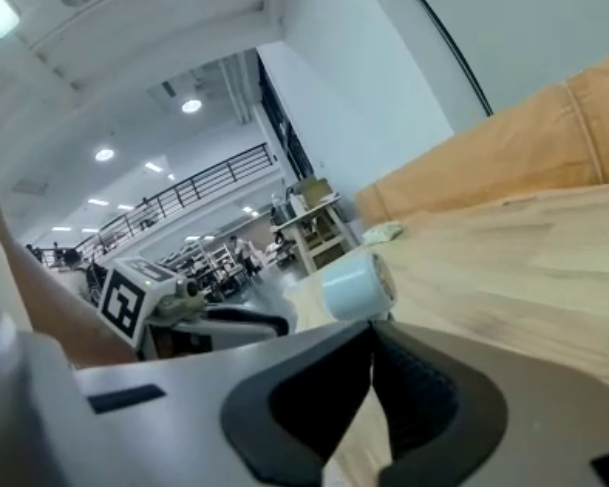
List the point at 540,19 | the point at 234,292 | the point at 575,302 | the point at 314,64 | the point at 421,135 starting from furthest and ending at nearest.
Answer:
the point at 234,292, the point at 314,64, the point at 421,135, the point at 540,19, the point at 575,302

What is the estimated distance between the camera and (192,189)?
6225 millimetres

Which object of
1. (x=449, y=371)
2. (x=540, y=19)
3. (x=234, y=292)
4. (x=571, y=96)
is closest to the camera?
(x=449, y=371)

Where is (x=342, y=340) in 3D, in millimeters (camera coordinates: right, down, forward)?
(14, 40, 93)

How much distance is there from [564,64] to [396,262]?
2.889 ft

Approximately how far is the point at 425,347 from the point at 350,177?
201.0 centimetres

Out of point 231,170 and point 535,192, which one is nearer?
point 535,192

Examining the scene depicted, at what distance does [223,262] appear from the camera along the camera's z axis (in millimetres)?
5764

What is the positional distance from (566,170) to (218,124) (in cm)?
697.7

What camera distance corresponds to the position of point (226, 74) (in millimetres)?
4714

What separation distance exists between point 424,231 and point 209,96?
687.8cm

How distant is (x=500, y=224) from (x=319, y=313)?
532mm

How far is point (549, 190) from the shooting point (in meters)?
0.395

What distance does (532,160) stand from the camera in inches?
16.20

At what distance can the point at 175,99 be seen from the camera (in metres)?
5.256

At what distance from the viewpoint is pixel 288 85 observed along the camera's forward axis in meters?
2.351

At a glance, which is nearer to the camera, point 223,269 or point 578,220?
point 578,220

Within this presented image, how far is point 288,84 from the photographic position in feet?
7.610

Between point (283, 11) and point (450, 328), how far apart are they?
96.48 inches

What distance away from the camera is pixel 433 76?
670mm

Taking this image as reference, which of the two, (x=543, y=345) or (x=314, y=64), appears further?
(x=314, y=64)

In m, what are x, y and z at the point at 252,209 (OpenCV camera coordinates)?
(-1.396, -0.884, 6.391)

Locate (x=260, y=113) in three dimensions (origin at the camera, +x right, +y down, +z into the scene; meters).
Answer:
(-1.336, -3.416, 5.901)
